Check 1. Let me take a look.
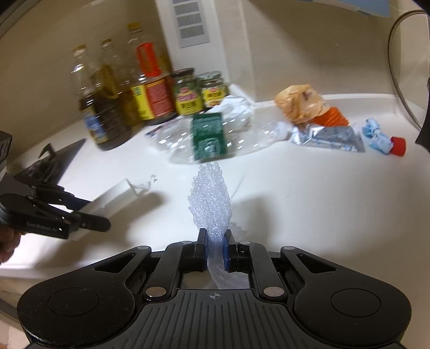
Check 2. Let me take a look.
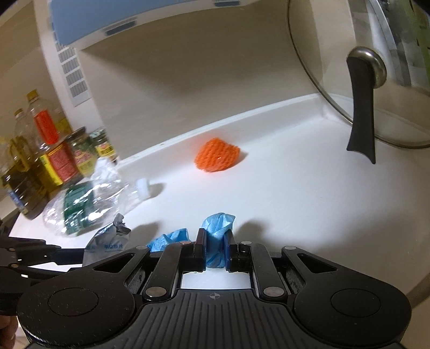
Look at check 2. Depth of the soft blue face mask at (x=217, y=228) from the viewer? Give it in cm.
About 13.9cm
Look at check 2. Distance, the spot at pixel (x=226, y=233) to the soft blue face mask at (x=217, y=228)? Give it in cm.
About 0.9cm
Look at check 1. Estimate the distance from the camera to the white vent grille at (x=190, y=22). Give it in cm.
About 39.4cm
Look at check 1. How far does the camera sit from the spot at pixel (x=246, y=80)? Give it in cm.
About 35.0cm
